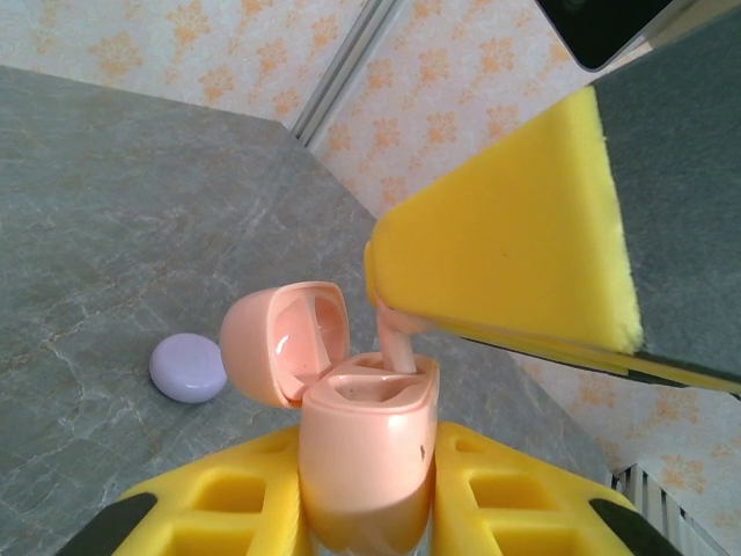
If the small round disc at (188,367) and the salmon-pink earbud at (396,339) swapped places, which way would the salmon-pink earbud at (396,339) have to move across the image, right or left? left
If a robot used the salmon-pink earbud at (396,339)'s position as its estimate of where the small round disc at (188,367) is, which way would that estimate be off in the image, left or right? right
